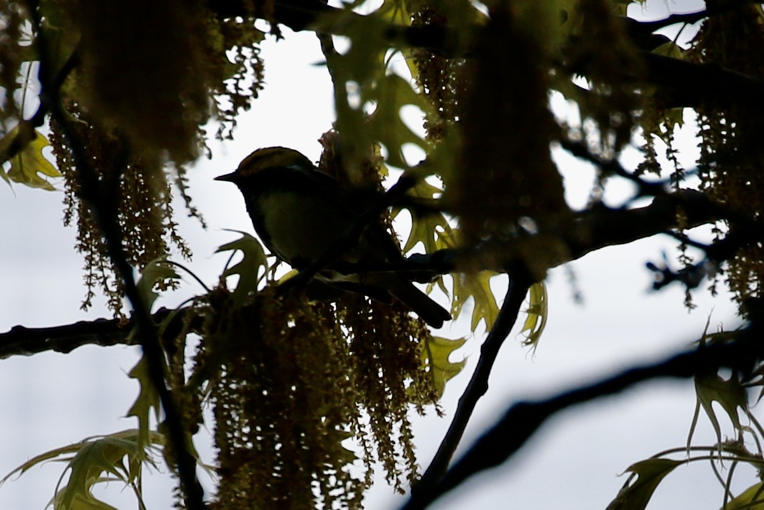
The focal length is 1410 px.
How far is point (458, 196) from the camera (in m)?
0.311
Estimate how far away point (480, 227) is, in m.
0.312
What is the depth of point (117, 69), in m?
0.322
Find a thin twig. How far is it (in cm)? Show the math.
Pixel: (477, 380)
Opposite edges: (427, 490), (523, 271)
Span in pixels = √((523 − 427)² + (490 − 271)²) = 239 px
Real span ≈ 8.9 cm
Distance from the camera = focal length × real span / span in pixels = 1410 × 8.9 / 239 = 52.5 cm
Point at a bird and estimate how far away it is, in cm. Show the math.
Pixel: (318, 225)
Opposite edges: (242, 160), (441, 326)
Span in pixels = √((441 − 242)² + (326 − 160)²) = 259 px
Real span ≈ 11.9 cm
Distance from the camera = focal length × real span / span in pixels = 1410 × 11.9 / 259 = 64.8 cm
